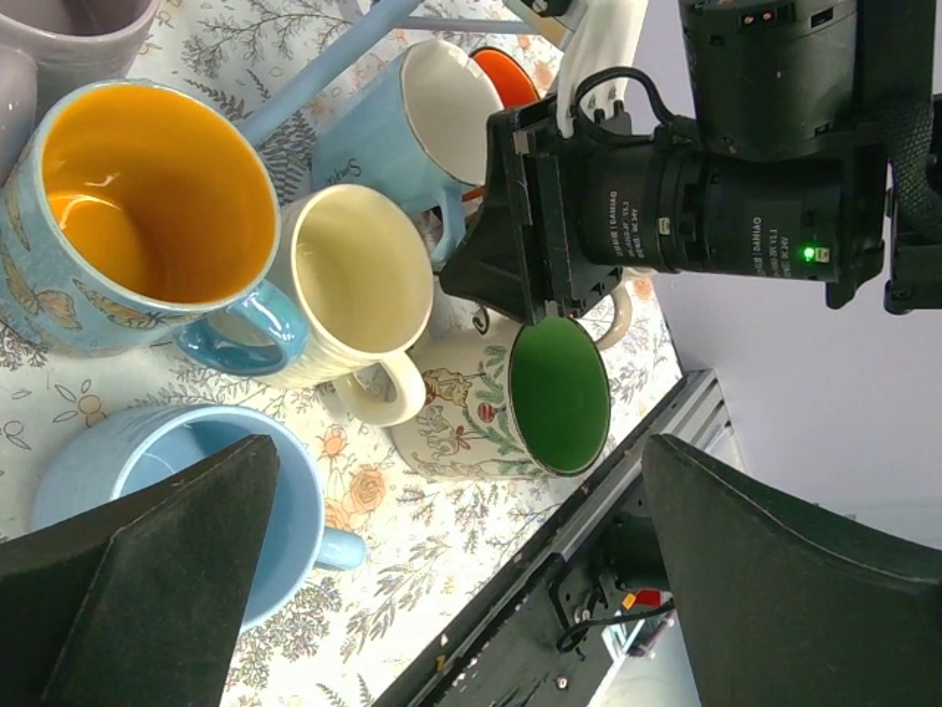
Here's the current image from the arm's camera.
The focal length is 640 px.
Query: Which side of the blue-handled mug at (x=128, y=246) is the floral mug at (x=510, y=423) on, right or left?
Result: right
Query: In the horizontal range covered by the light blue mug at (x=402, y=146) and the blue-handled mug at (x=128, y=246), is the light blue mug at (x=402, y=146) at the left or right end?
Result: right
